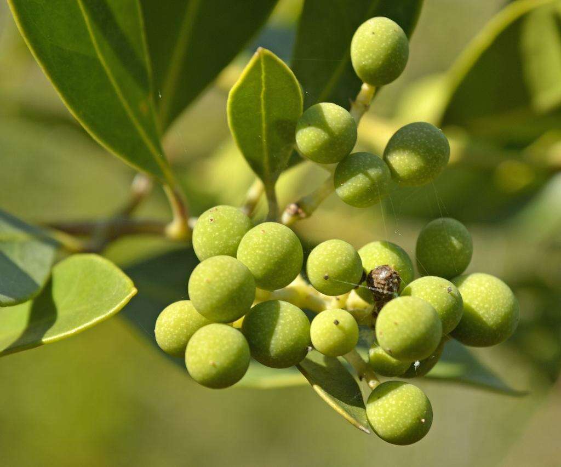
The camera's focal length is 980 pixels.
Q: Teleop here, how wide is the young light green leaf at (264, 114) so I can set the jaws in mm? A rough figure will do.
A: 11
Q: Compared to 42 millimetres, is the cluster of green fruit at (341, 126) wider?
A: No
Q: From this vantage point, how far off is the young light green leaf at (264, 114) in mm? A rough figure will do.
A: 153
